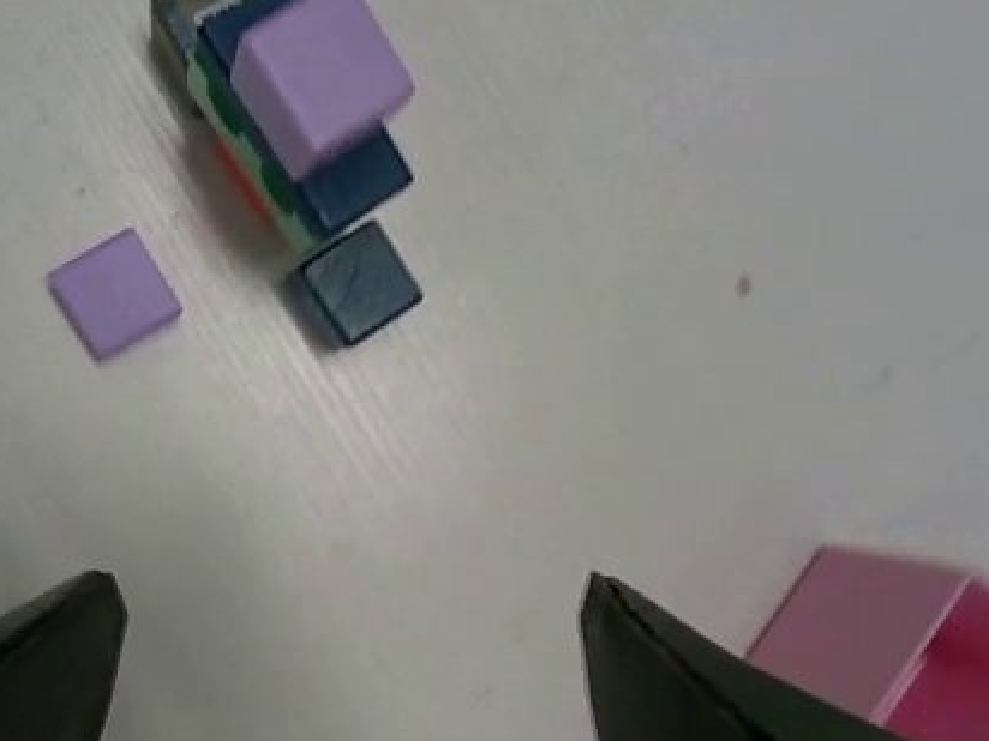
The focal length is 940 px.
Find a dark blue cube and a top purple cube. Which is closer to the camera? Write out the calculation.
Dark blue cube: at (354, 281), depth: about 29.0 cm
Top purple cube: at (322, 77), depth: about 20.8 cm
Compare the depths: 20.8 < 29.0
Closer to the camera: top purple cube
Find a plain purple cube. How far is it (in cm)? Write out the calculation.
Position in the image: (114, 293)
Endpoints: (89, 253), (141, 339)
Apparent size = sqrt((141 - 89)^2 + (339 - 253)^2) = 100 px
Actual size: about 3.0 cm
Distance = focal length * actual size / apparent size = 940 * 3.0 / 100 = 28.2 cm
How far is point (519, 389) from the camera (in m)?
0.336
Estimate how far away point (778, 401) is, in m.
0.361
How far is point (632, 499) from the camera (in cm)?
35.0
